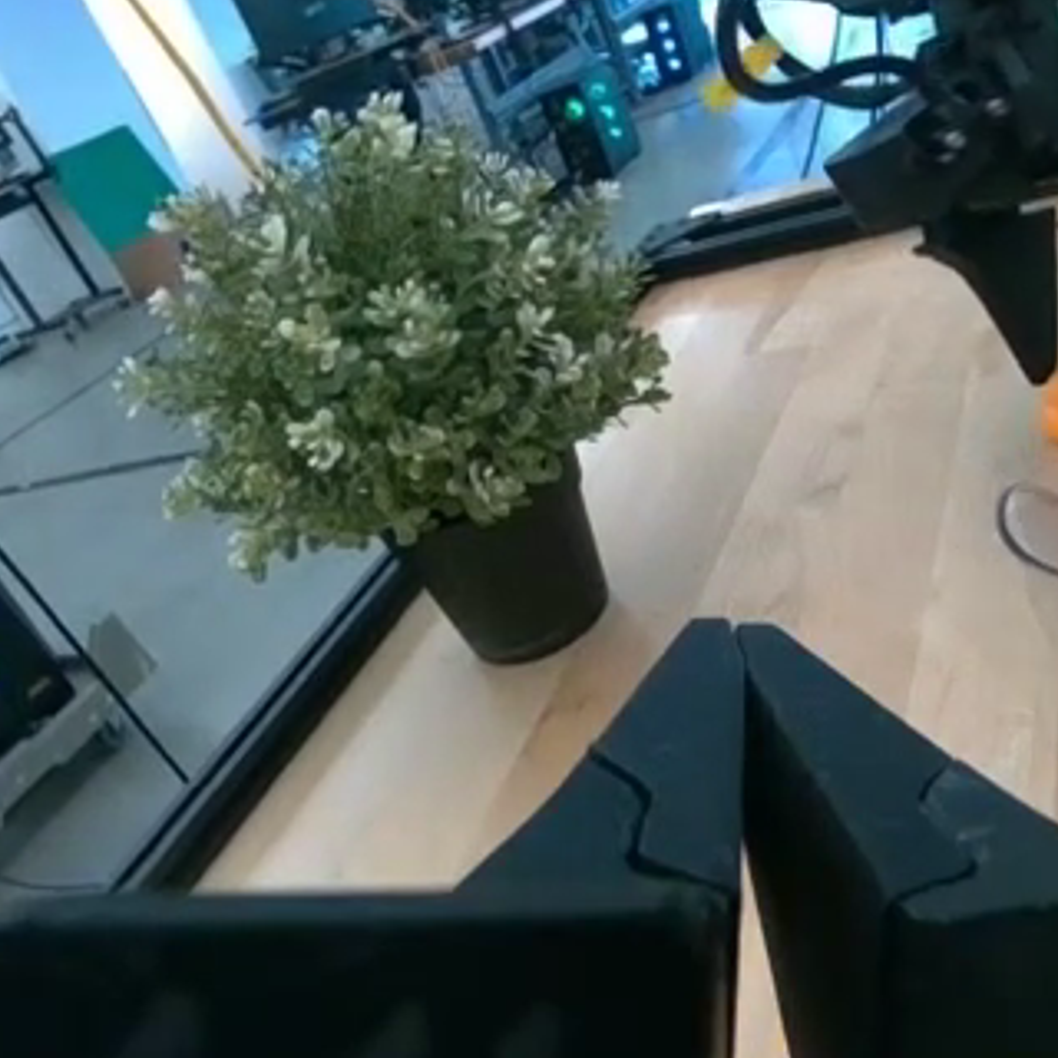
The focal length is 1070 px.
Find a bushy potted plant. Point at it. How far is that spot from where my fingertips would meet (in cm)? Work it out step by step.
Where the fingertips would meet: pixel (746, 680), depth ≈ 11.0 cm
Bushy potted plant: pixel (398, 355), depth ≈ 33.2 cm
Ahead = object depth - fingertip depth = 33.2 - 11.0 = 22.2 cm
Right of the fingertips ≈ -8.7 cm
Down from the fingertips ≈ -6.2 cm
Distance = √(ahead² + right² + down²) = √(22.2² + (-8.7)² + (-6.2)²) = 24.6 cm
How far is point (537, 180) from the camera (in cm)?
38.4
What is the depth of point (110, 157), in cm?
515.2
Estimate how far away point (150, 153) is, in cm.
524.1
